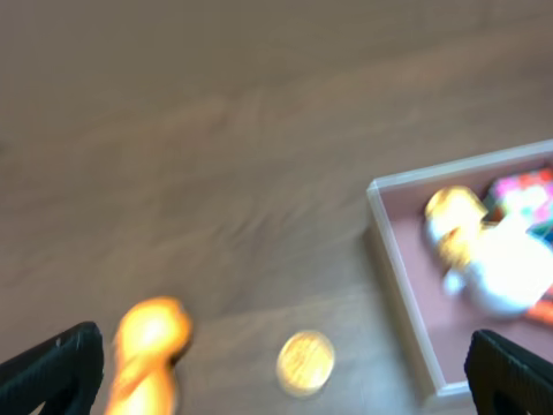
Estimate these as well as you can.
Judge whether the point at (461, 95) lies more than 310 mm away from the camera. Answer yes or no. yes
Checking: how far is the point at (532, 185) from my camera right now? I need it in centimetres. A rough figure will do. 37 cm
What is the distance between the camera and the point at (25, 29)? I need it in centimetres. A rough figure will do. 49 cm
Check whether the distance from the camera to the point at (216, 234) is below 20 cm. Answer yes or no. no
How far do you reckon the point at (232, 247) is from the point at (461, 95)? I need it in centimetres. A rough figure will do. 39 cm
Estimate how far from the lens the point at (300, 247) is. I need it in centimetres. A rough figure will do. 45 cm
